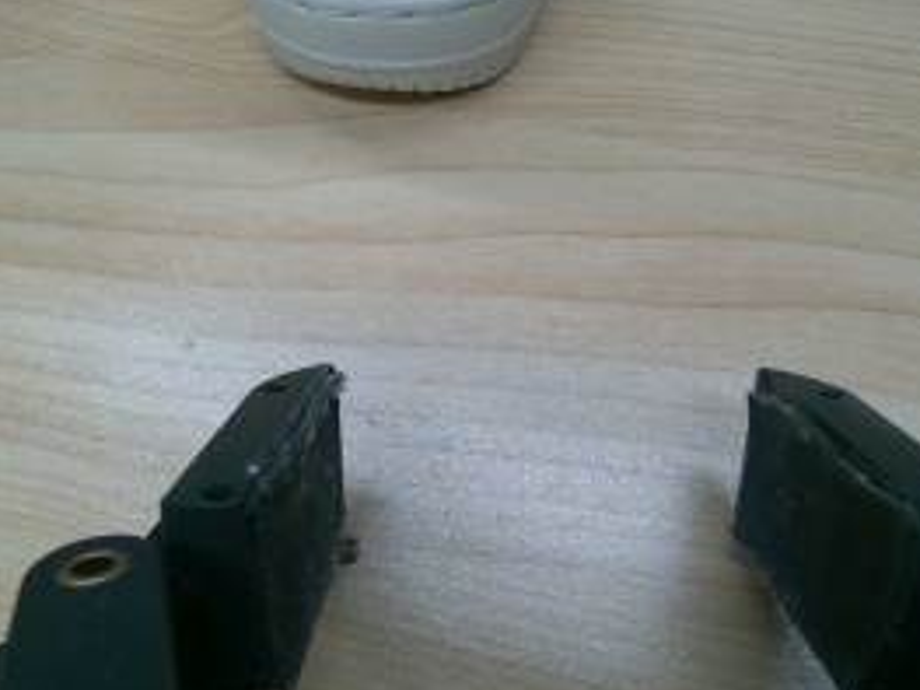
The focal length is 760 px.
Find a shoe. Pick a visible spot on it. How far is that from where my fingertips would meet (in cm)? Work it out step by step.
Where the fingertips would meet: pixel (541, 443), depth ≈ 11.2 cm
Shoe: pixel (414, 36), depth ≈ 13.4 cm
Forward = object depth − fingertip depth = 13.4 − 11.2 = 2.2 cm
Right of the fingertips ≈ -2.1 cm
Down from the fingertips ≈ -7.1 cm
Straight-line distance = √(forward² + right² + down²) = √(2.2² + (-2.1)² + (-7.1)²) = 7.7 cm
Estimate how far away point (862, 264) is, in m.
0.13
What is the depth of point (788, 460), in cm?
8.3
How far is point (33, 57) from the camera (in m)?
0.16
